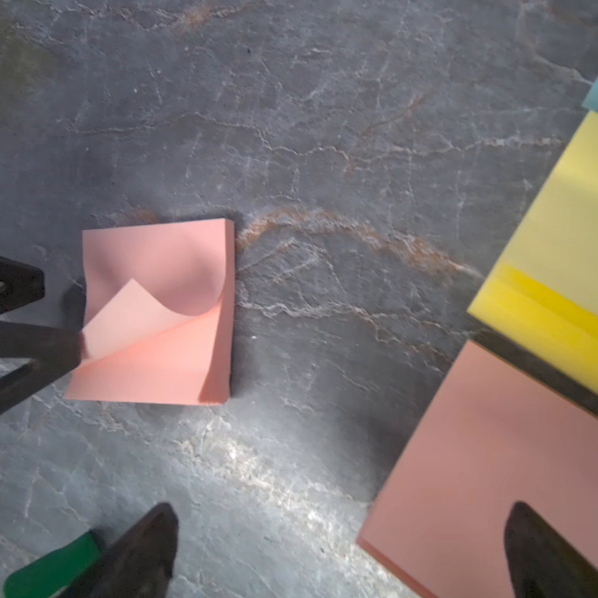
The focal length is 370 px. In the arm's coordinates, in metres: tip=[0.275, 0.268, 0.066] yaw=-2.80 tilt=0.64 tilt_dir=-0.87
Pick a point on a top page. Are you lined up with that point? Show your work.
Top page: pixel (128, 314)
Going straight down, the gripper lands at: (373, 471)
Error right in the image ≈ -0.102 m
Error up in the image ≈ 0.057 m
Image right, in the arm's axes = (cos(yaw), sin(yaw)) = (cos(-2.80), sin(-2.80)) = (-0.942, -0.335)
Image up, in the arm's axes = (-sin(yaw), cos(yaw)) = (0.335, -0.942)
Move = error right * image right + error up * image up = -0.102 * (-0.942, -0.335) + 0.057 * (0.335, -0.942) = (0.115, -0.020) m
Target = tip + move = (0.275, 0.268) + (0.115, -0.020) = (0.390, 0.248) m
Distance to move = sqrt(0.115^2 + (-0.020)^2) = 0.117 m
Lined up (within 0.02 m)? 0.117 >= 0.02, so no
